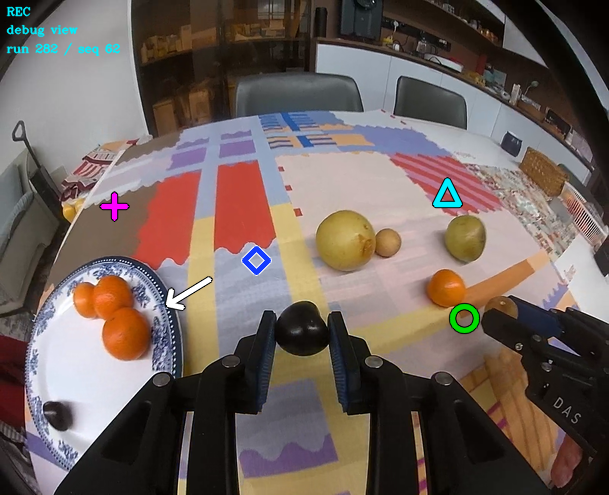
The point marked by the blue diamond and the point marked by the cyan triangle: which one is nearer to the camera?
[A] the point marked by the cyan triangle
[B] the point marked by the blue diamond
B
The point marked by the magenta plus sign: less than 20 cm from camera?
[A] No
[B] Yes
A
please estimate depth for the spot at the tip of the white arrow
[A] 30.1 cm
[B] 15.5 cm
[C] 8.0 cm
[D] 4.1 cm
B
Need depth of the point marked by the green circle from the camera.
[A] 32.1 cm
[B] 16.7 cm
B
